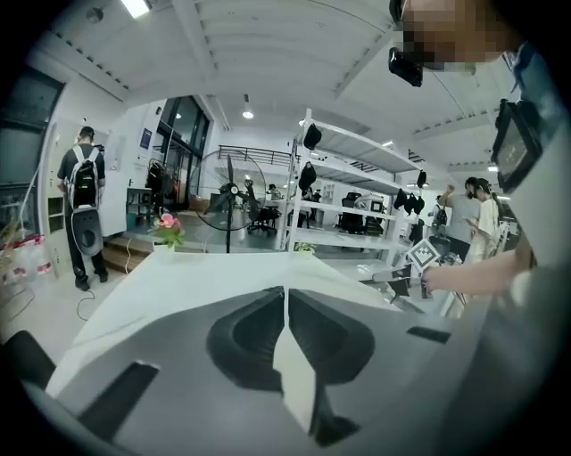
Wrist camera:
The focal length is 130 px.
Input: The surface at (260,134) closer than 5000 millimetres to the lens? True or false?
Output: false
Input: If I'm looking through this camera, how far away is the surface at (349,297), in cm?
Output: Depth: 33.1 centimetres.
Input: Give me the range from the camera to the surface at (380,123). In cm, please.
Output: Looks like 178.7 centimetres.
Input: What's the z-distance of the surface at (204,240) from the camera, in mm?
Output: Maybe 1942 millimetres.
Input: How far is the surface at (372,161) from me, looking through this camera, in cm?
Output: It's 180.9 centimetres away.
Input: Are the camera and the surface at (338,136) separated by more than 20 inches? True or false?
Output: true
